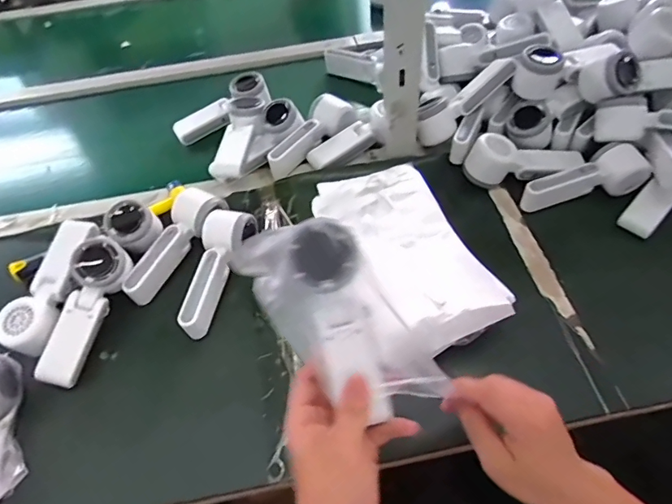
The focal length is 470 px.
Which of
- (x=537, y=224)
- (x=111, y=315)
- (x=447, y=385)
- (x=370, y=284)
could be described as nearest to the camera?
(x=447, y=385)

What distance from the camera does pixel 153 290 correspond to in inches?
22.86

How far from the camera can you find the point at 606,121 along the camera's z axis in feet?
2.116

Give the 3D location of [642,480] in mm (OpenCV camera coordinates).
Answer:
(451, 335, 672)

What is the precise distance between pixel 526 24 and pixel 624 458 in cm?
68.6

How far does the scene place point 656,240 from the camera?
59.4 cm

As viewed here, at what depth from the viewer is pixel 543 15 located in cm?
71.0

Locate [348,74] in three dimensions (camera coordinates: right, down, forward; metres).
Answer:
(0.022, -0.320, 0.849)

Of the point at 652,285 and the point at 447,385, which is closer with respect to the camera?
the point at 447,385

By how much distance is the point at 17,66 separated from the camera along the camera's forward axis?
1.172 metres

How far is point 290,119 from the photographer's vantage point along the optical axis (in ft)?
2.303

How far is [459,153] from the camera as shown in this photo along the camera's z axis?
2.180ft

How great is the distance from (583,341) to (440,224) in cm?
20.6

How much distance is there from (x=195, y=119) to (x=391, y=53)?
36.0cm

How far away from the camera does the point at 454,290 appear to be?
19.93 inches

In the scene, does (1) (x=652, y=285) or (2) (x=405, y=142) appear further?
(2) (x=405, y=142)

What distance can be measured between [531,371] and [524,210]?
22.4 centimetres

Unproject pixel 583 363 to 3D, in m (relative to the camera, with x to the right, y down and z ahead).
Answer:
(0.270, 0.122, 0.502)

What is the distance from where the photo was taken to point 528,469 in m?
0.350

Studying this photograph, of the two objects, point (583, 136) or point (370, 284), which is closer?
point (370, 284)

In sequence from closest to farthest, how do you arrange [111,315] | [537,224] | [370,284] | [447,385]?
[447,385]
[370,284]
[111,315]
[537,224]

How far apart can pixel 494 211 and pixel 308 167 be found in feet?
0.919

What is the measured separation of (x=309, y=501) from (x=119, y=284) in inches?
13.99
